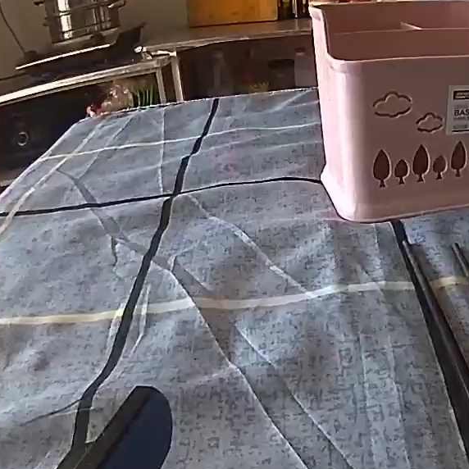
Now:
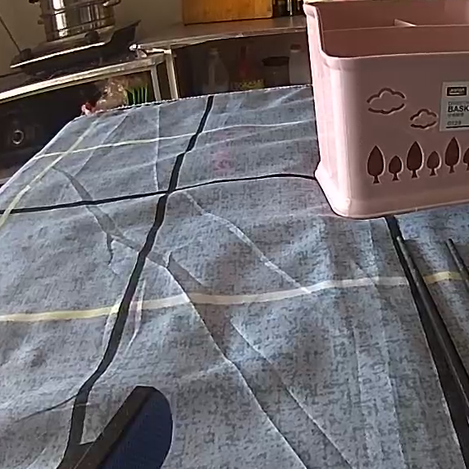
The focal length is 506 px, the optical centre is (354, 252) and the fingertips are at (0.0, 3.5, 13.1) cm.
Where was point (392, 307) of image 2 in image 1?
[398, 312]
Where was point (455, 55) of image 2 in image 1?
[461, 58]
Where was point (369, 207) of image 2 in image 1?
[375, 212]
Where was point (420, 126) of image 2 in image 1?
[426, 130]
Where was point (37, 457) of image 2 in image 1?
[40, 461]
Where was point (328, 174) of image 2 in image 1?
[334, 178]
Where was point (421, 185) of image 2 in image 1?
[427, 189]
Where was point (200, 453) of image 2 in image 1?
[204, 458]
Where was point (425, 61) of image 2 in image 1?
[431, 65]
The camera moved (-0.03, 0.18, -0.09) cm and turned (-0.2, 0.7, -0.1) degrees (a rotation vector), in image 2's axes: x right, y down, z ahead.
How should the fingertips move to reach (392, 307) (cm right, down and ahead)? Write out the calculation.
In image 1: (398, 312)
Lens distortion: small
With the camera's turn undone = (398, 312) rotated by (0.2, -0.7, 0.1) degrees = (392, 310)
Disparity in y = 310 - 307 = 3 px, too small to triangulate
Depth by eye: about 25.7 cm
Right of the camera = (x - centre x) * depth / focal length = (392 - 354) * 25.7 / 506 = 1.9 cm
Down from the camera = (y - centre y) * depth / focal length = (307 - 252) * 25.7 / 506 = 2.8 cm
From the fingertips = (right, down, depth) - fingertips = (1.9, 2.8, 25.7) - (0.0, 3.5, 13.1) = (1.9, -0.7, 12.6) cm
Would the fingertips close on that exact spot? no
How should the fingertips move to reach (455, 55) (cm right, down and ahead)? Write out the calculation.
In image 1: (461, 58)
Lens distortion: too large to triangulate
Depth by eye: about 30.3 cm
Right of the camera: about 6.5 cm
Down from the camera: about -12.7 cm
From the fingertips = (right, down, depth) - fingertips = (6.5, -12.7, 30.3) - (0.0, 3.5, 13.1) = (6.5, -16.2, 17.2) cm
Would the fingertips close on that exact spot? no
